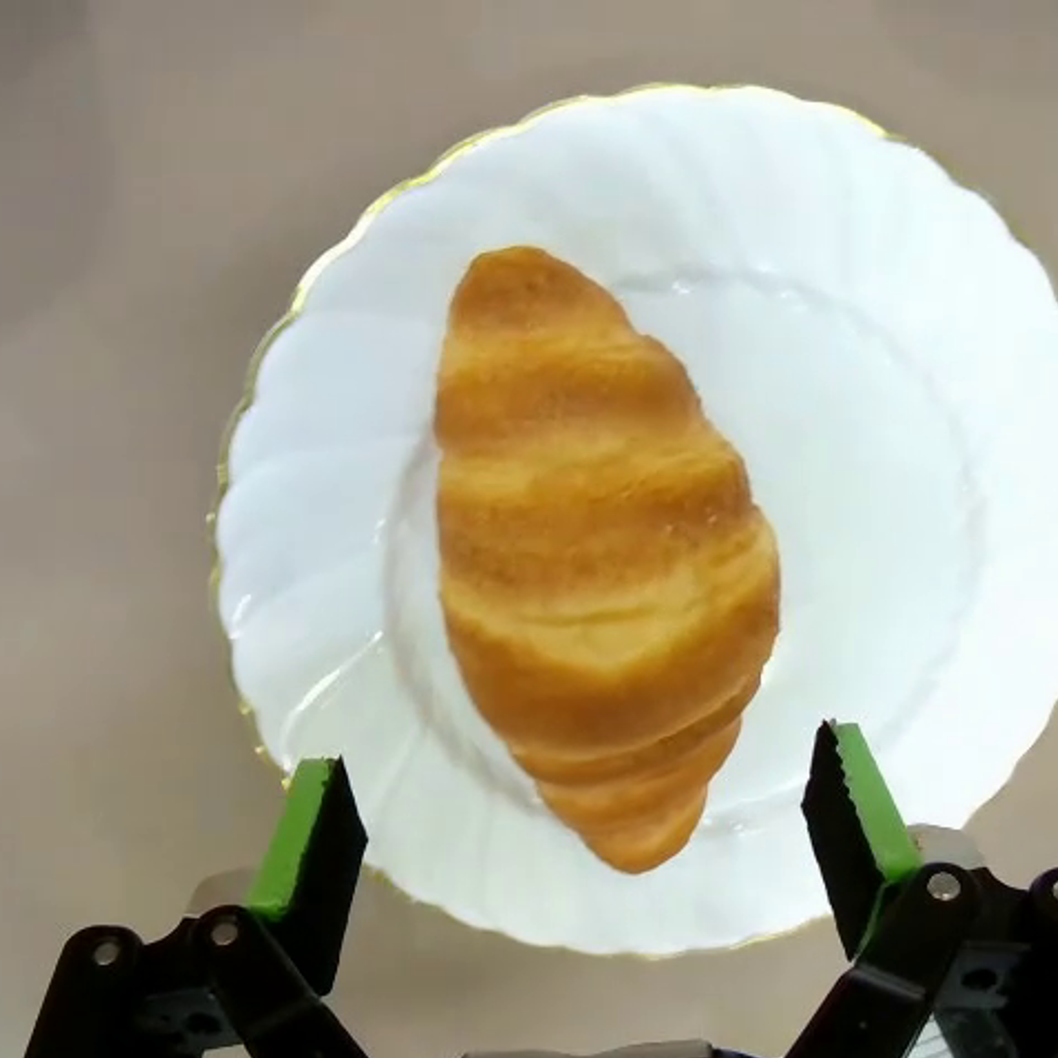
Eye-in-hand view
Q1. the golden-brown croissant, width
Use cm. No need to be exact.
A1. 7 centimetres

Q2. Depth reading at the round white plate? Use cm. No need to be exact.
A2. 16 centimetres

